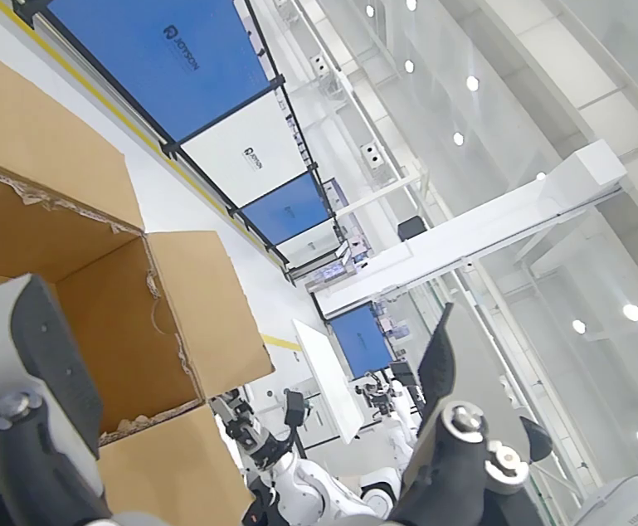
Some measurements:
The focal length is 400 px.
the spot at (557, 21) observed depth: 4687 mm
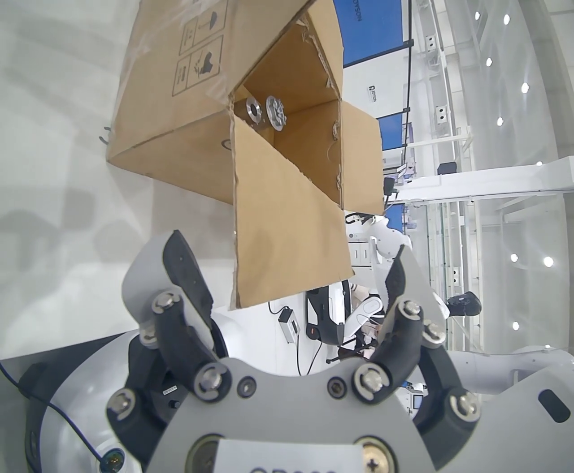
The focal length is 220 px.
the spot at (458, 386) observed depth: 65 mm
